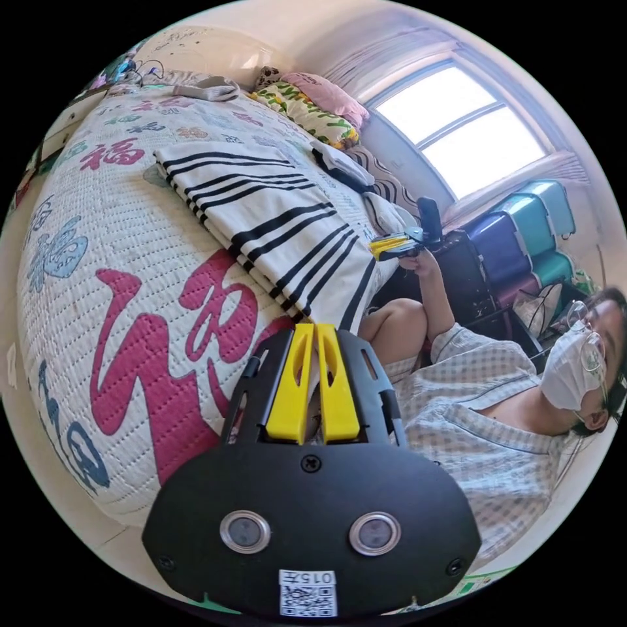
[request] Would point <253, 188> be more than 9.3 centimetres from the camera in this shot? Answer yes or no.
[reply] yes
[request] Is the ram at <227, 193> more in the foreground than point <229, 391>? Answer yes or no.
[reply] not in frame
